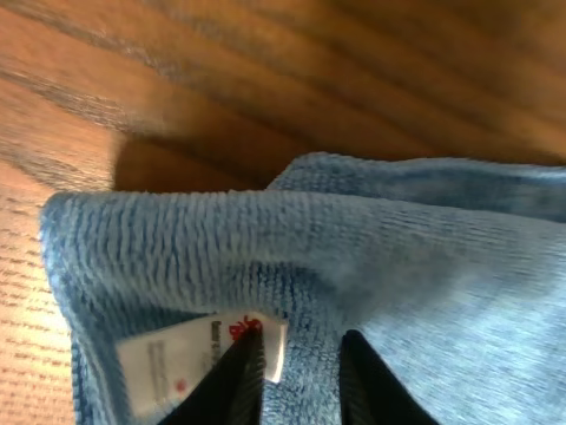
**Question:** The spot at [396, 299] and the spot at [449, 71]: distance, in inches? Format: JSON
**Answer:** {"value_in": 2.5}

**Question:** The spot at [294, 385] and the spot at [34, 312]: distance, in inches? Format: JSON
**Answer:** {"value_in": 2.8}

**Question:** The spot at [421, 52] and the spot at [429, 279]: distance, in inches? Format: JSON
**Answer:** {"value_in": 2.4}

**Question:** Where along the depth axis is the spot at [421, 52], counting from the camera, in inches? Format: JSON
**Answer:** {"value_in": 3.9}

